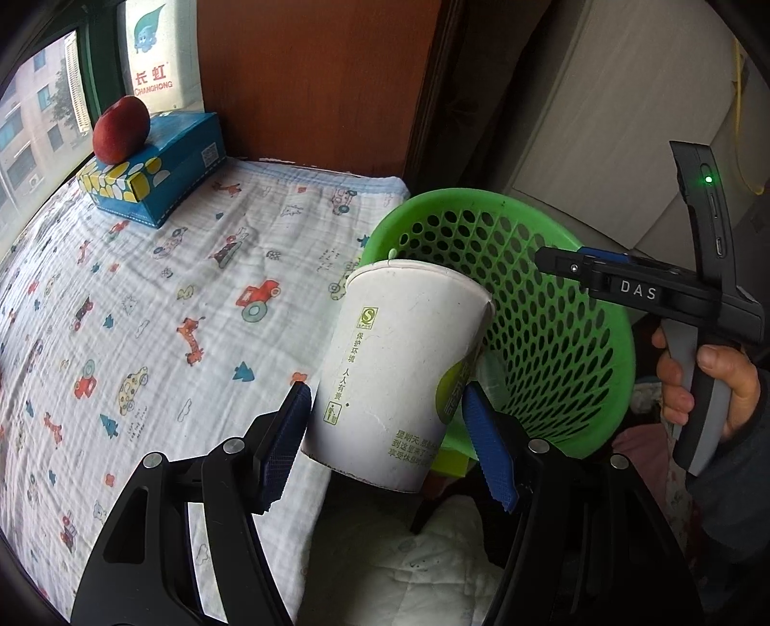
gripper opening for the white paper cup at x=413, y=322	2.1 inches
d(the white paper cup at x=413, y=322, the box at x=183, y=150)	14.2 inches
